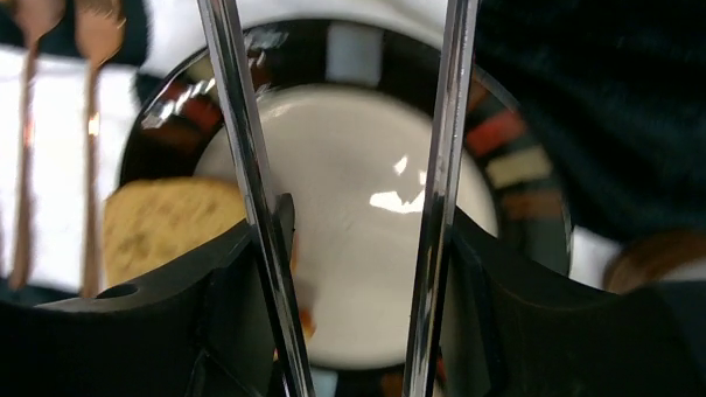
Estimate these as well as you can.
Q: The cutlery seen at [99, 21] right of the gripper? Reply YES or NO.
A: NO
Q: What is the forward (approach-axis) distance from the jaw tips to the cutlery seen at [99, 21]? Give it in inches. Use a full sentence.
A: The along-axis distance from the fingertips to the cutlery seen at [99, 21] works out to 4.2 in.
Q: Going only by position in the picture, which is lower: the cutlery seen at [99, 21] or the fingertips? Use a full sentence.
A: In the picture, the fingertips appear lower than the cutlery seen at [99, 21].
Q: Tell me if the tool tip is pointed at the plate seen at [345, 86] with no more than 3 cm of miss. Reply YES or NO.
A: YES
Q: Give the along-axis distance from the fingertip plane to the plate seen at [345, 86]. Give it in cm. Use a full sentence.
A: The gripper's remaining advance to be level with the plate seen at [345, 86] is 7.1 cm.
